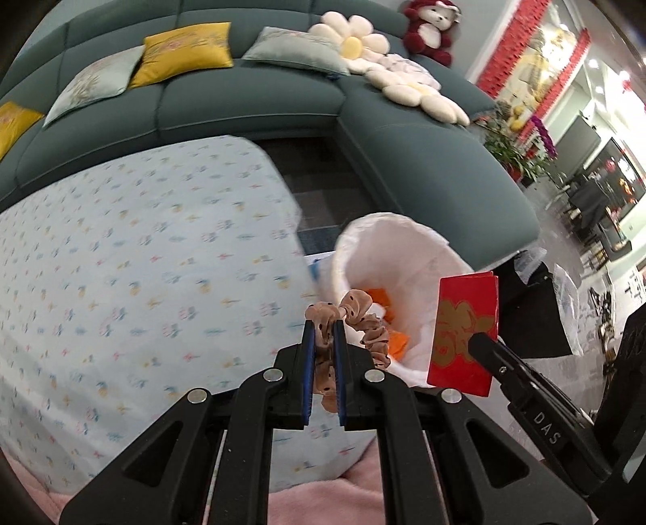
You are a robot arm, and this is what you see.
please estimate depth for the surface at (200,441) 4.6 cm.
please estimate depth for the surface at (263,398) 6.3 cm.
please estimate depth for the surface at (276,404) 6.6 cm.
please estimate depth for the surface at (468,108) 105.2 cm.
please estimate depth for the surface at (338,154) 122.1 cm.
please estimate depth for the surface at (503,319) 81.2 cm.
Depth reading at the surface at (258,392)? 6.5 cm.
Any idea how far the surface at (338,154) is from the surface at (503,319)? 112.2 cm.
